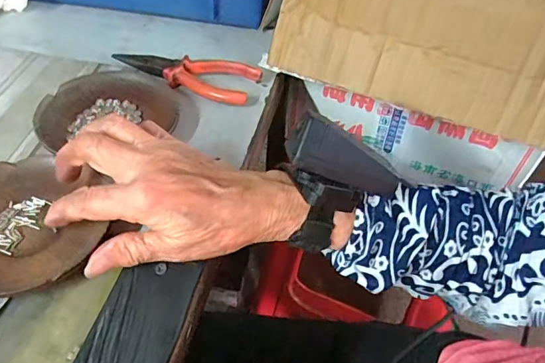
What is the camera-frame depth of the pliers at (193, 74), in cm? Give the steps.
Edges: (114, 54), (259, 82)
Real size parallel to the image plane ≈ 14.3 cm
Apparent size = √((259 − 114)² + (82 − 54)²) = 148 px
Focal length ≈ 450 px
Depth = focal length × real size / apparent size = 450 × 14.3 / 148 = 43.5 cm
